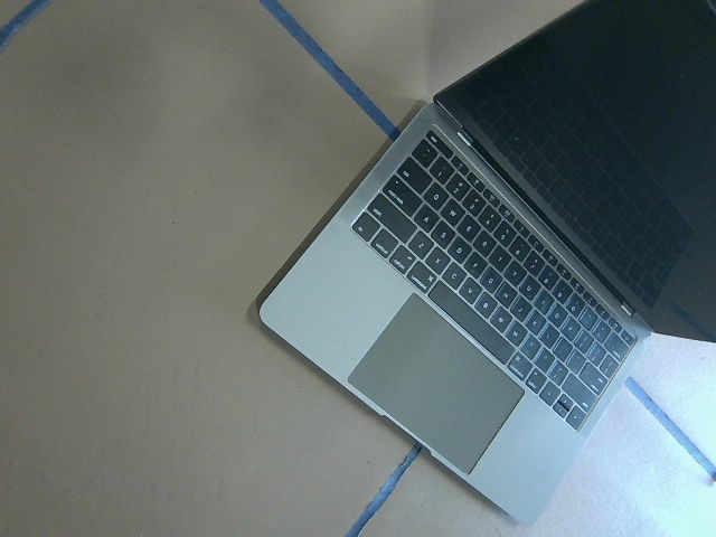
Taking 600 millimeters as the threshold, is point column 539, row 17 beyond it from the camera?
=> No
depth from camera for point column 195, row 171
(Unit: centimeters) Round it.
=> Its depth is about 35 centimeters.
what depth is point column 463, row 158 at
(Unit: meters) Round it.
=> Roughly 0.42 meters.
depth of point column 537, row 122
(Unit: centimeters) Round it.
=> Point column 537, row 122 sits about 35 centimeters away.
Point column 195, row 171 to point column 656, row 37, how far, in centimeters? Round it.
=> That's roughly 28 centimeters.
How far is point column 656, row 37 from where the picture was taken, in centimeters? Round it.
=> Roughly 25 centimeters.
